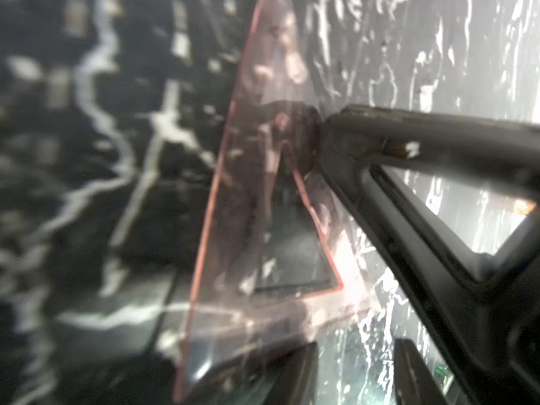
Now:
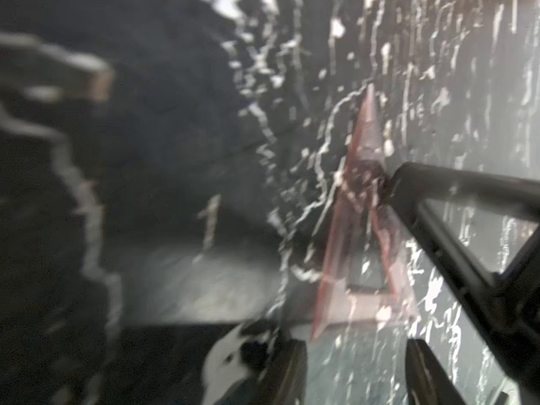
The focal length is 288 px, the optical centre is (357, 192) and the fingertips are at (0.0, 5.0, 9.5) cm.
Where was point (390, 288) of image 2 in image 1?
[330, 279]
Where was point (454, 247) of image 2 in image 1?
[415, 234]
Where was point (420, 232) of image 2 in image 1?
[363, 216]
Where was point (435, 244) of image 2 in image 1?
[386, 233]
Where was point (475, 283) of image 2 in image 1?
[446, 285]
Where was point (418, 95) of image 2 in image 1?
out of view
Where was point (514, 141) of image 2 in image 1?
[501, 68]
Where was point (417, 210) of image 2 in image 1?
[361, 181]
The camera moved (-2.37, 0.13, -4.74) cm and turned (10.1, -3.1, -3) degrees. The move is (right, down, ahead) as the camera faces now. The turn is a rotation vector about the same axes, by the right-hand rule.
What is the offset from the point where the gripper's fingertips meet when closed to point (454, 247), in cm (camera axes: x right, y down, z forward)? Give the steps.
In image 1: (415, 234)
Lens distortion: small
Corrected for the turn = (415, 234) rotated by (-10.1, 3.1, 3) degrees = (431, 292)
Disparity in y = 292 - 247 = 45 px
Pixels from centre = 292 - 192 = 100 px
Depth = (focal length * move down - pixels from centre * move ahead) / disparity = (288 * 0.13 - 100 * (-4.74)) / 45 = (37.44 - (-474)) / 45 = 511.44 / 45 = 11.4 cm
Right of the camera = (x - centre x) * depth / focal length = (454 - 357) * 11.4 / 288 = 3.8 cm
Down from the camera = (y - centre y) * depth / focal length = (247 - 192) * 11.4 / 288 = 2.2 cm
Offset = (right, down, depth) - fingertips = (3.8, 2.2, 11.4) - (0.0, 5.0, 9.5) = (3.8, -2.8, 1.9) cm
Is that point where the fingertips would close? no
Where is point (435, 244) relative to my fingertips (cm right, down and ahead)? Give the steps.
In image 1: (386, 233)
Lens distortion: small
Corrected for the turn = (386, 233) rotated by (-10.1, 3.1, 3) degrees = (400, 289)
Disparity in y = 289 - 244 = 45 px
Pixels from centre = 289 - 192 = 97 px
Depth = (focal length * move down - pixels from centre * move ahead) / disparity = (288 * 0.13 - 97 * (-4.74)) / 45 = (37.44 - (-459.78)) / 45 = 497.22 / 45 = 11.0 cm
Right of the camera = (x - centre x) * depth / focal length = (435 - 357) * 11.0 / 288 = 3.0 cm
Down from the camera = (y - centre y) * depth / focal length = (244 - 192) * 11.0 / 288 = 2.0 cm
Offset = (right, down, depth) - fingertips = (3.0, 2.0, 11.0) - (0.0, 5.0, 9.5) = (3.0, -3.0, 1.5) cm
Is that point where the fingertips would close? no
